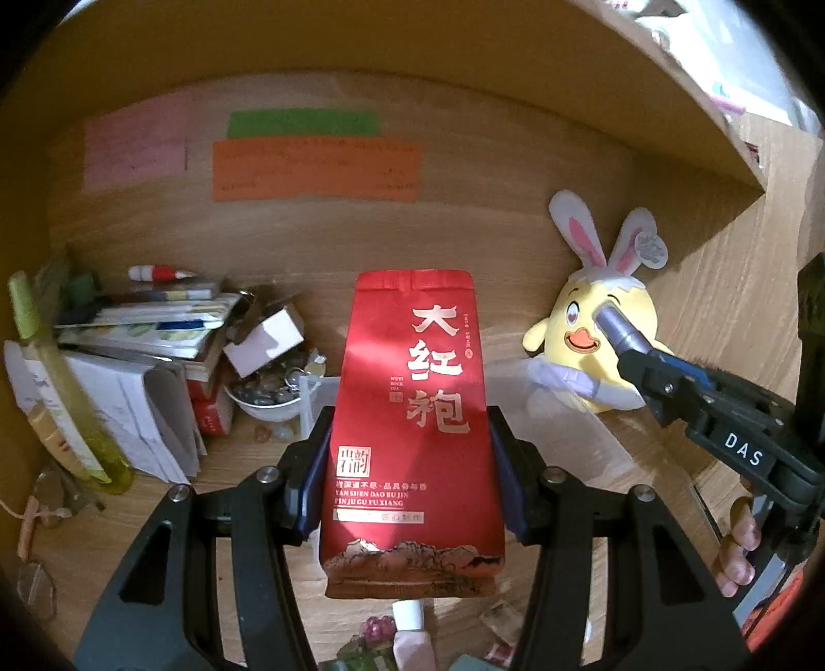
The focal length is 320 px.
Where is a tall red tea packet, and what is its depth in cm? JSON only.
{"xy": [411, 523], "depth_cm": 7.8}
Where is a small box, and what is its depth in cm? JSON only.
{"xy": [279, 332], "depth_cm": 26.5}
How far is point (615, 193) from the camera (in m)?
0.351
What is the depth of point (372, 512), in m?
0.080
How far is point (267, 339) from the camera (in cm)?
26.3
